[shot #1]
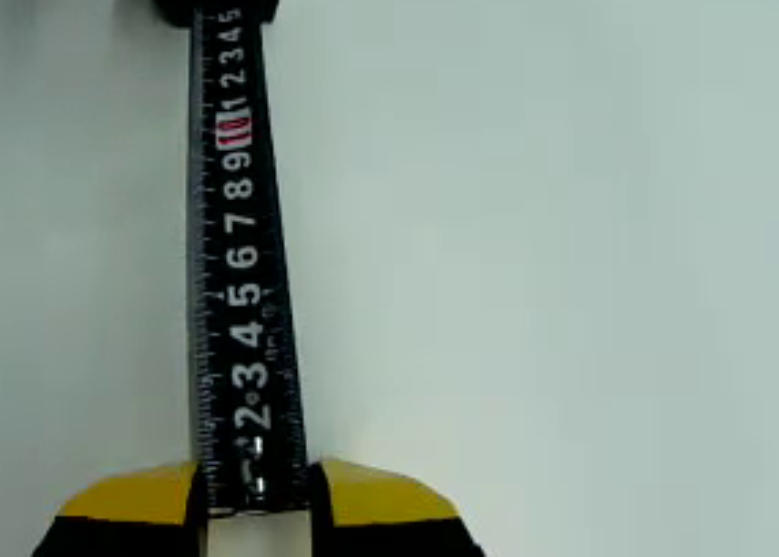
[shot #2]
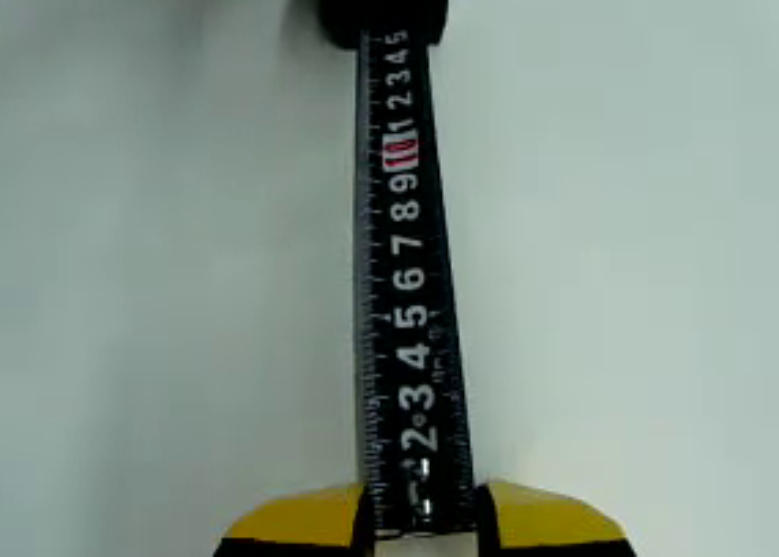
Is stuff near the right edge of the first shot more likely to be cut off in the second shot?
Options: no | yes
yes
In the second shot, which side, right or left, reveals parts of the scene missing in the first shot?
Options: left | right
left
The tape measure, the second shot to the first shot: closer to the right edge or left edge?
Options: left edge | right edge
left edge
